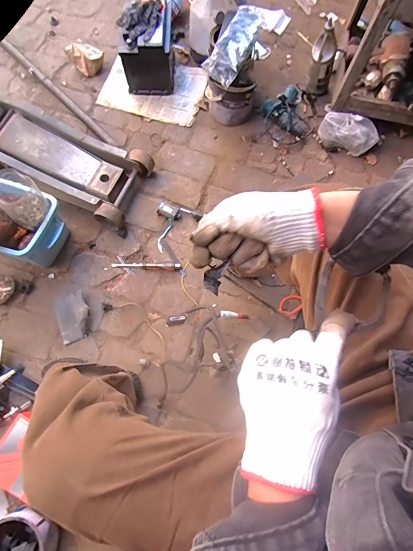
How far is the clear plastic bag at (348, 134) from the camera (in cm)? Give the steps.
Edges: (320, 123), (378, 142)
Physical span ≈ 21.2 cm
Span in pixels = √((378 − 320)² + (142 − 123)²) = 61 px
Focal length ≈ 310 px
Depth = focal length × physical span ÷ span in pixels = 310 × 21.2 ÷ 61 = 107.7 cm
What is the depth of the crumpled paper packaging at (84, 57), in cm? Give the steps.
Edges: (72, 42), (97, 74)
Physical span ≈ 15.0 cm
Span in pixels = √((97 − 72)² + (74 − 42)²) = 41 px
Depth = focal length × physical span ÷ span in pixels = 310 × 15.0 ÷ 41 = 113.4 cm
